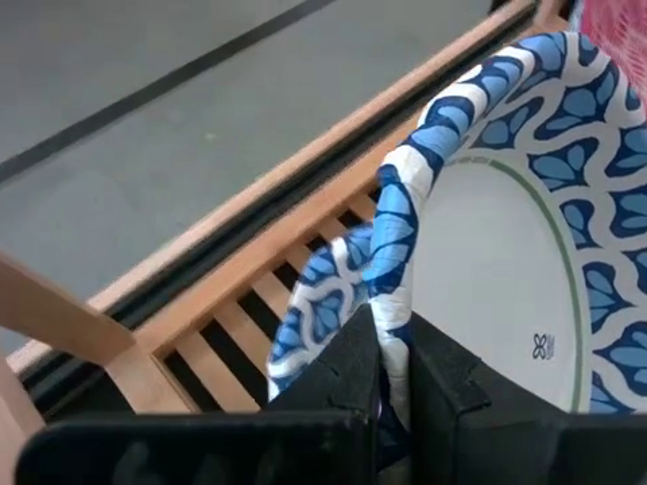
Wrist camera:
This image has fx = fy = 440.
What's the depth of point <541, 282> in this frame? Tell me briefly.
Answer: About 15 centimetres.
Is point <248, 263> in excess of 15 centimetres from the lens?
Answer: Yep.
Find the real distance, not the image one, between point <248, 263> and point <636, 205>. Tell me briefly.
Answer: approx 18 centimetres
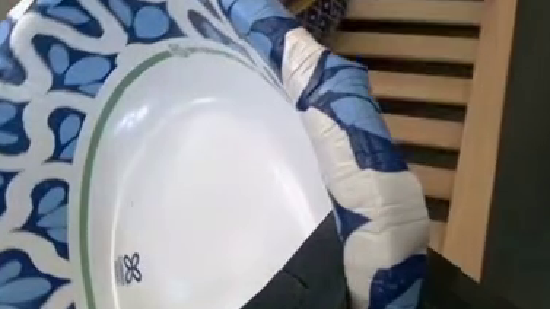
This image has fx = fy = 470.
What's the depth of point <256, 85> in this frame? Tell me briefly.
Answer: About 14 centimetres.
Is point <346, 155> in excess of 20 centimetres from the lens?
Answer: Nope.
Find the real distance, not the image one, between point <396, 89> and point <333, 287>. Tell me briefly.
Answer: approx 19 centimetres
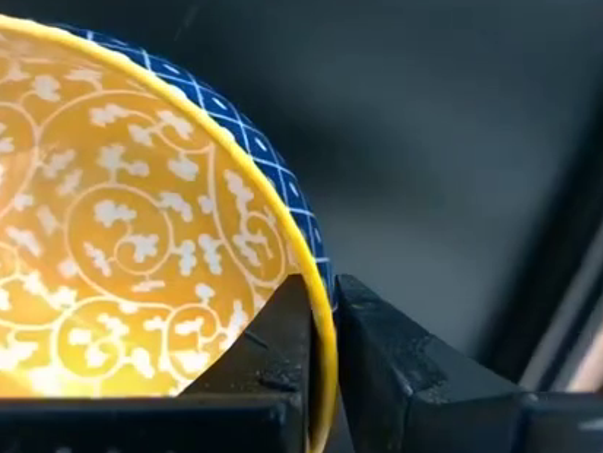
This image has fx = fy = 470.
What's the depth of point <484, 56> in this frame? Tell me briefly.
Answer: About 16 centimetres.
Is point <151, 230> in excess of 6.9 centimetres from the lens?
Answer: Yep.
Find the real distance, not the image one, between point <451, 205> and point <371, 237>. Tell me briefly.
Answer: approx 3 centimetres
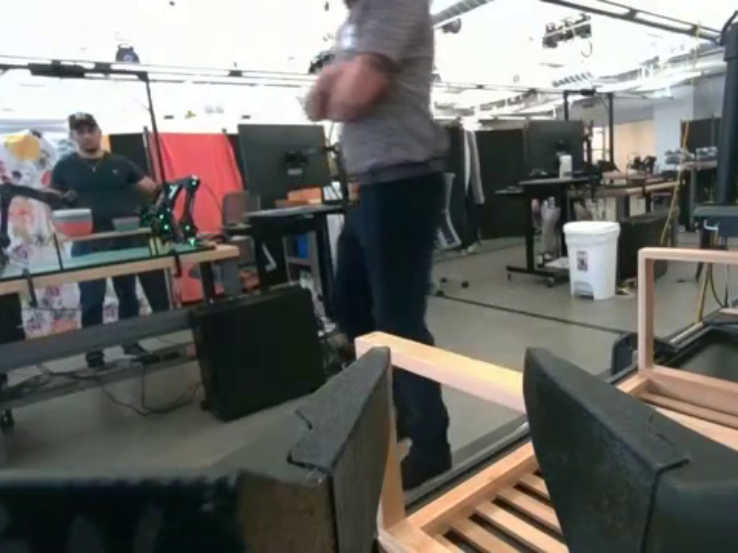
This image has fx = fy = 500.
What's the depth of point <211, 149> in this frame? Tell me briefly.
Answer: About 350 centimetres.
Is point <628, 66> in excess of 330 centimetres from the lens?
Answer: Yep.
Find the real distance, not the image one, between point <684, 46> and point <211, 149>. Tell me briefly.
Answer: approx 443 centimetres
